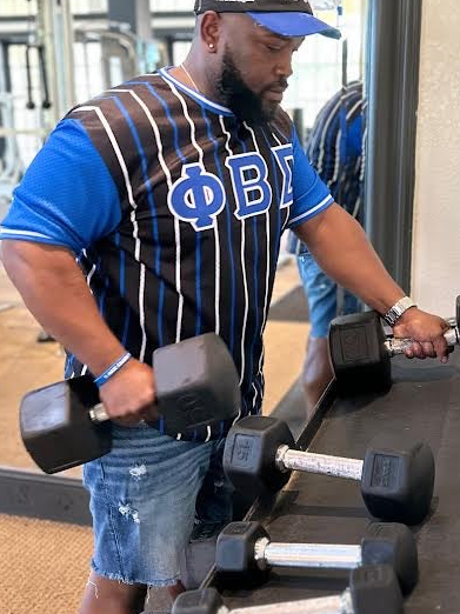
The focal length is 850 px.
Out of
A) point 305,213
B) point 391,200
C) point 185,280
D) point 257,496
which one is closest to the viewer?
point 257,496

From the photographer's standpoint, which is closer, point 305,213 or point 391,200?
point 305,213

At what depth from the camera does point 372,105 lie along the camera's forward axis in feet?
6.60

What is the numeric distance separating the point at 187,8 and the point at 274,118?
933 cm

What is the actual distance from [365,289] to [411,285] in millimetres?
415

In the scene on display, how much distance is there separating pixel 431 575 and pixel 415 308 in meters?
0.75

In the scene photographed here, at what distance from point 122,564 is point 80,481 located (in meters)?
1.20

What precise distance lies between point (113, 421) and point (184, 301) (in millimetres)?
230

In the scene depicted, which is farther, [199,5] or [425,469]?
[199,5]

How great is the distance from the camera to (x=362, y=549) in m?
0.85

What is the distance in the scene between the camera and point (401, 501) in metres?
0.99

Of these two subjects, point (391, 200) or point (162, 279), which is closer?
point (162, 279)

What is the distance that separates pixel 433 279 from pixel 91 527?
4.53ft

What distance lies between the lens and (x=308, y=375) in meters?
2.97

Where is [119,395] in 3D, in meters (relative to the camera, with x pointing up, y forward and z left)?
(-0.14, 1.32, 0.17)

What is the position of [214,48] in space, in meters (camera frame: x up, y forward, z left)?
(0.43, 1.42, 0.03)

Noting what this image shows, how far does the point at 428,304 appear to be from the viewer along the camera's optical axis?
6.80 ft

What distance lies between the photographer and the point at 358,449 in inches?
50.6

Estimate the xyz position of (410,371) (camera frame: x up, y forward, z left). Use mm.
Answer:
(-120, 1588, -338)

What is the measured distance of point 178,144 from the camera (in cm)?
139

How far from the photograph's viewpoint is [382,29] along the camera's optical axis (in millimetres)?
1948

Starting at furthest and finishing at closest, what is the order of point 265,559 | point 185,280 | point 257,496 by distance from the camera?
1. point 185,280
2. point 257,496
3. point 265,559

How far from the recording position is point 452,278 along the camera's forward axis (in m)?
2.04
